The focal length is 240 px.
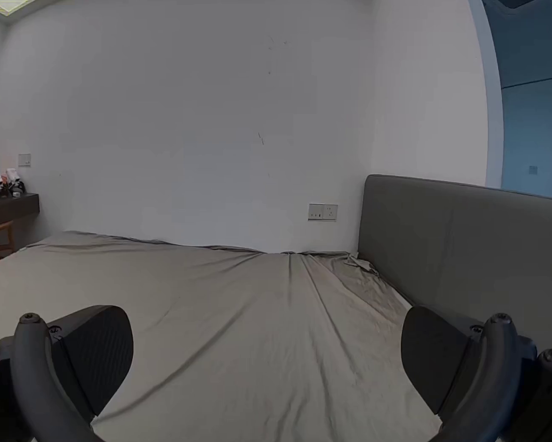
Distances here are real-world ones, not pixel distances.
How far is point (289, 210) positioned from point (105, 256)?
40.39 inches

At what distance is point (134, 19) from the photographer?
3.128 feet

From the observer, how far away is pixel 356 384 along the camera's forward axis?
0.496 metres

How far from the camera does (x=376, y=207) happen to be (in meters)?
1.191

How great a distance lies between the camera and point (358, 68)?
3.897ft

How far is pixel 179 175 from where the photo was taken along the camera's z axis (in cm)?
124.6

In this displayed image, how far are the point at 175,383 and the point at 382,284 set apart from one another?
917mm

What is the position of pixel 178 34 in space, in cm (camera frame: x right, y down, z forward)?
(-55.9, -106.4, 103.2)

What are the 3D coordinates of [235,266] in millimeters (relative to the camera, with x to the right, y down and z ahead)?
(-192, 222, 1144)

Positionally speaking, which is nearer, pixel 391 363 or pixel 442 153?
pixel 391 363

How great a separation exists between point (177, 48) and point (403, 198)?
1.427m

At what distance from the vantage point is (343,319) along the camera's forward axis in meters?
0.773

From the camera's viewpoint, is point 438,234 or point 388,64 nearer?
point 438,234

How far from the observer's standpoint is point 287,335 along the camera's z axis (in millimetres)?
689

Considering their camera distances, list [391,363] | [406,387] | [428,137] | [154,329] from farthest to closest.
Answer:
[428,137] → [154,329] → [391,363] → [406,387]

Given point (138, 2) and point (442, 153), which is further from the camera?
point (138, 2)

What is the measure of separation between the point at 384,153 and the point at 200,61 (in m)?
1.158

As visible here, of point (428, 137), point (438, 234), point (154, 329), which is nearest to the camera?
point (154, 329)

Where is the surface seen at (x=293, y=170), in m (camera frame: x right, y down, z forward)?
(0.099, -0.278, 1.306)

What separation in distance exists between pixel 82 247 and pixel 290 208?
1.203 m

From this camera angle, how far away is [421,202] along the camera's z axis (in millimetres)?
830

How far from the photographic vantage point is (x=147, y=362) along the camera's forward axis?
49.2cm

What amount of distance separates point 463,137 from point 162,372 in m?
1.180
